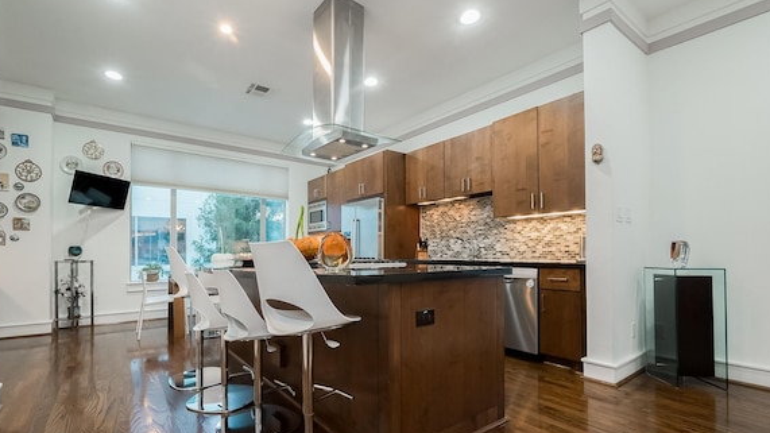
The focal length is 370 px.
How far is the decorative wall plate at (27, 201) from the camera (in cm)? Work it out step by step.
Edge pixels: (14, 202), (40, 202)
True size ≈ 32.6 cm
Apparent size = 40 - 14 = 26 px
Depth = focal length * true size / apparent size = 370 * 32.6 / 26 = 463.9 cm
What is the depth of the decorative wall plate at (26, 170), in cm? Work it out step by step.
Edge pixels: (14, 171), (42, 171)
True size ≈ 33.8 cm
Apparent size = 42 - 14 = 28 px
Depth = focal length * true size / apparent size = 370 * 33.8 / 28 = 446.6 cm
